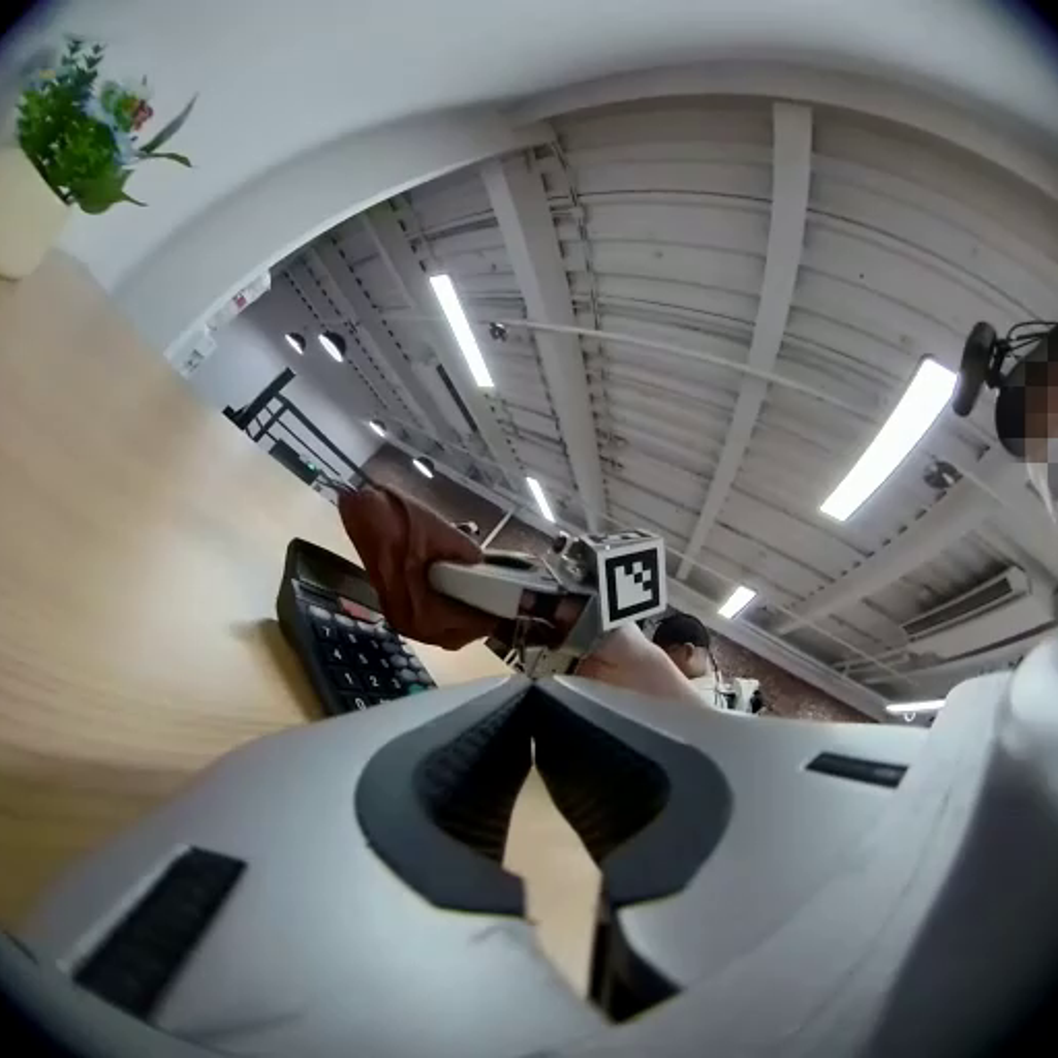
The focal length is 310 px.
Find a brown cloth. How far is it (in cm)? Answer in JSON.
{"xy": [399, 538], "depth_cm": 22.1}
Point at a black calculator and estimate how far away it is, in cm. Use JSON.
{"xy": [358, 662], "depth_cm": 16.6}
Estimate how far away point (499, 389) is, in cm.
407.6
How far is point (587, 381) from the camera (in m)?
2.970
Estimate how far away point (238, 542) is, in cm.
21.0
